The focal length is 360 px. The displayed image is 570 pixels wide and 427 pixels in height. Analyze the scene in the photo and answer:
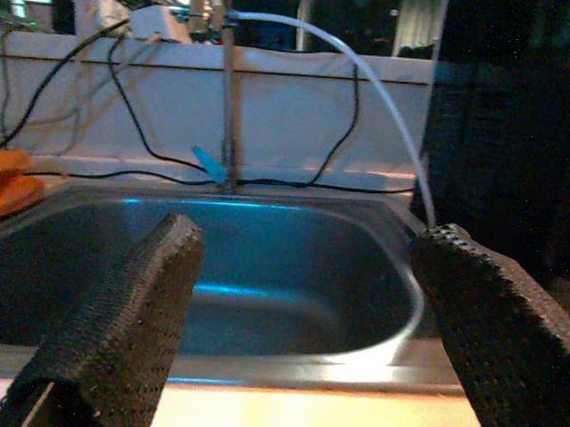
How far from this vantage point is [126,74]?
22.92 inches

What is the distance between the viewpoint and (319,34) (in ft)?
1.23

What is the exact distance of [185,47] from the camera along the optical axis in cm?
56.0

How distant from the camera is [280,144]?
2.082 feet

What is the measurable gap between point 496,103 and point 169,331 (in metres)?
0.40

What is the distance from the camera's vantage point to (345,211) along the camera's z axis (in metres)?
0.56

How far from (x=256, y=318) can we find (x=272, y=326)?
0.03 meters

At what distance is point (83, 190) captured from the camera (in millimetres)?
576

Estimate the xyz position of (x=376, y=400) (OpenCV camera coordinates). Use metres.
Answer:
(0.057, 0.115, 0.211)

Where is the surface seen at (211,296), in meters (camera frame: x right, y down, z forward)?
(-0.115, 0.147, 0.591)

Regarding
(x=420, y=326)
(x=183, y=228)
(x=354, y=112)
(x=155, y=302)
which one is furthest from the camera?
(x=354, y=112)

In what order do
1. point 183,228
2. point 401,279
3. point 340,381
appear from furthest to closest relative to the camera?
1. point 401,279
2. point 340,381
3. point 183,228

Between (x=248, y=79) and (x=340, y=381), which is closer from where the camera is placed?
(x=340, y=381)

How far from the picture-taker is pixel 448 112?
45.5 cm

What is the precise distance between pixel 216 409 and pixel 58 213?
421 mm

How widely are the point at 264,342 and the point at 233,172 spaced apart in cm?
27.1

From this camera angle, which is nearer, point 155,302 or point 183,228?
point 155,302

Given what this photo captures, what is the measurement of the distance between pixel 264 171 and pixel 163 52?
0.819 ft

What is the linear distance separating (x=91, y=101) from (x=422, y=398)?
2.059 feet

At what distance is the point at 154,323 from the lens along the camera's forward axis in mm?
68

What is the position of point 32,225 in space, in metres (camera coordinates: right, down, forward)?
(-0.318, 0.023, 0.459)

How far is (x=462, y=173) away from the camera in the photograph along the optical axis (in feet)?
1.37
